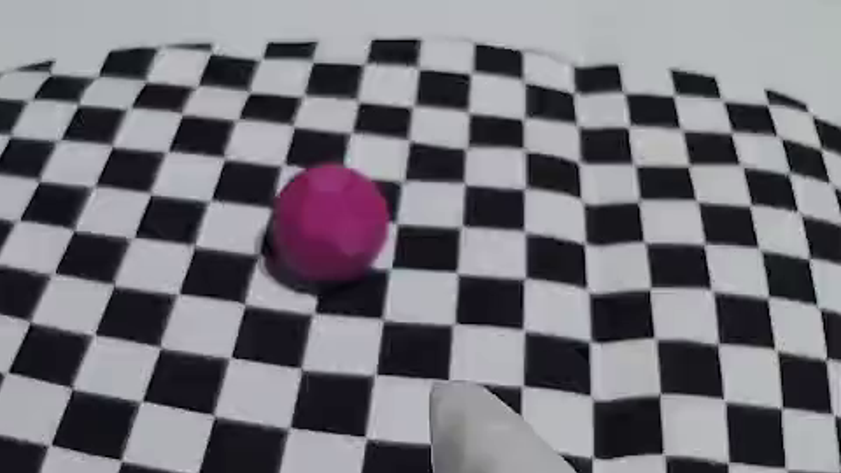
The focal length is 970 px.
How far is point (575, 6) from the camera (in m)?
0.397
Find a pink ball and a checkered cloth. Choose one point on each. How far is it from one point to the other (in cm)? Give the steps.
Pink ball: pixel (328, 212), depth: about 26.5 cm
Checkered cloth: pixel (181, 444), depth: about 24.3 cm
Offset across the image: about 7.1 cm
Depth offset = 26.5 - 24.3 = 2.2 cm
Distance = sqrt(offset across the image^2 + depth offset^2) = sqrt(7.1^2 + 2.2^2) = 7.4 cm
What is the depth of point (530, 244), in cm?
29.6
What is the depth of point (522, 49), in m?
0.371
